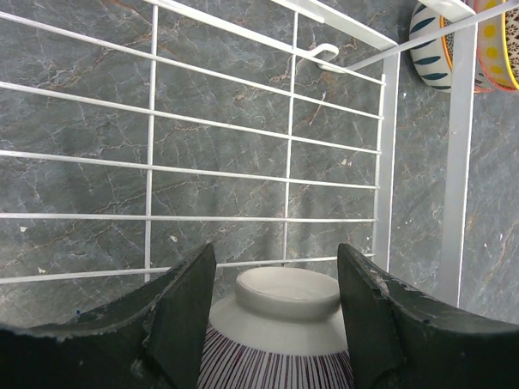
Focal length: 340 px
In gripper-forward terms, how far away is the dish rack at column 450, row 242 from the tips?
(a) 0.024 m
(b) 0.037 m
b
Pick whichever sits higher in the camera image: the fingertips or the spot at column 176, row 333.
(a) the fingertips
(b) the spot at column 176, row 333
a
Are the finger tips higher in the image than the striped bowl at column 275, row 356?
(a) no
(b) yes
b
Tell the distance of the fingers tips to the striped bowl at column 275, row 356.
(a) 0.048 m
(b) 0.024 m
a
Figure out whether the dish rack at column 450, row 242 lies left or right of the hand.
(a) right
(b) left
a
